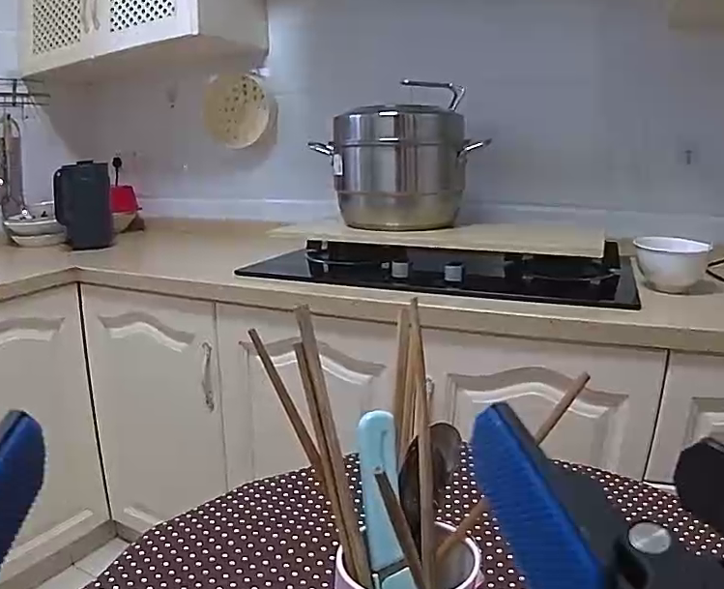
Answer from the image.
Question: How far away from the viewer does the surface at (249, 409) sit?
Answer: ~113 centimeters

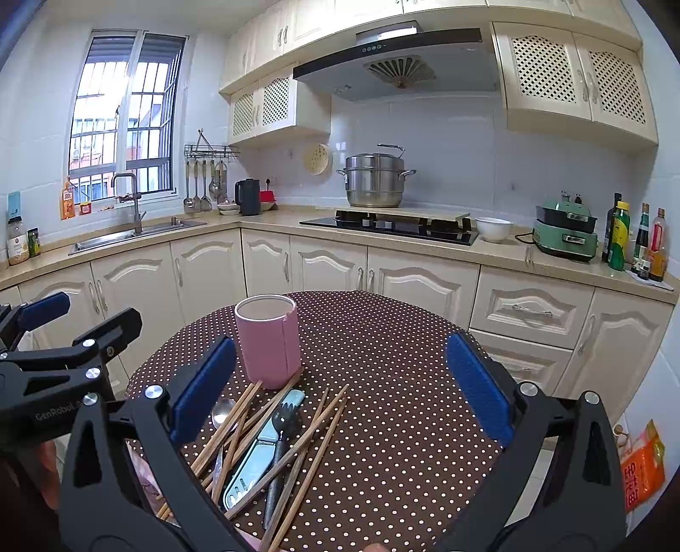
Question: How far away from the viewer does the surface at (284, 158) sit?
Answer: ~186 centimeters

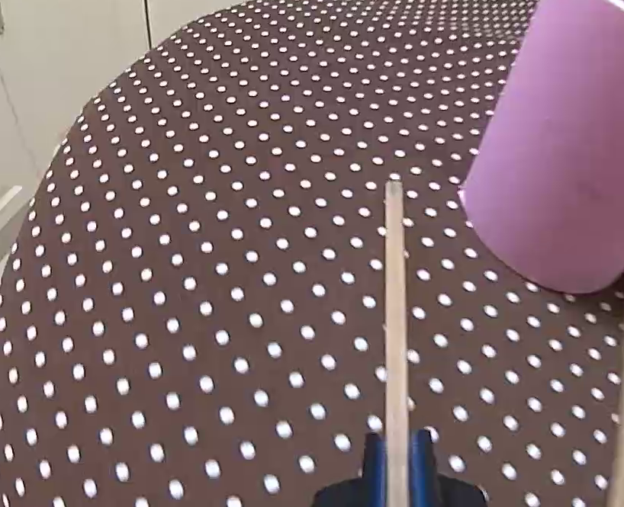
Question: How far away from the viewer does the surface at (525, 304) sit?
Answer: ~16 centimeters

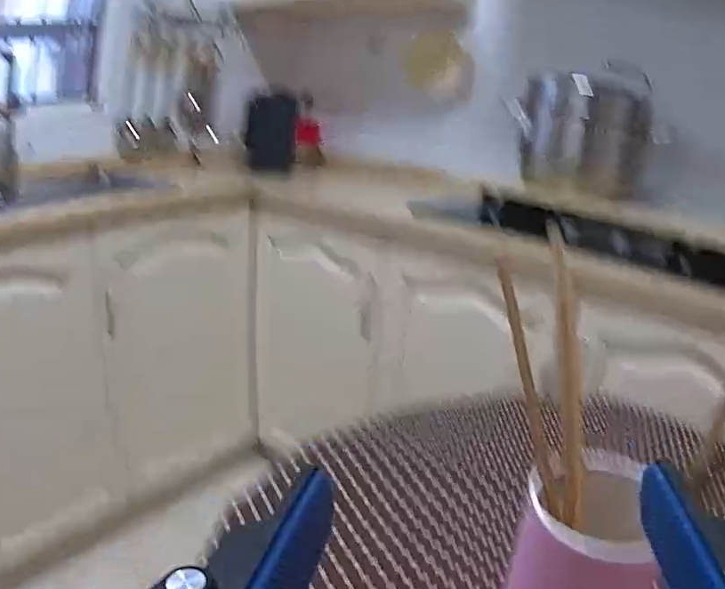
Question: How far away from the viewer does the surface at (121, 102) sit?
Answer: ~149 centimeters

